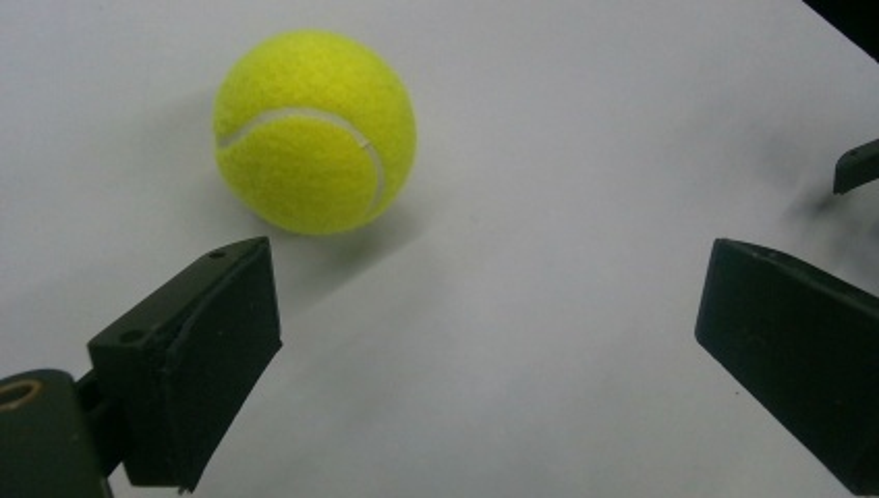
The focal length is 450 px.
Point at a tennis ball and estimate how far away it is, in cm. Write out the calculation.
Pixel: (312, 108)
Edges: (315, 32), (315, 233)
Size in pixels = 233 - 32 = 201 px
Real size ~ 6.0 cm
Distance from the camera = focal length * real size / size in pixels = 450 * 6.0 / 201 = 13.4 cm
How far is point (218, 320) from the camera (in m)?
0.073
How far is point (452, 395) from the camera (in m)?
0.163
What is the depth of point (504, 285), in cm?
18.7
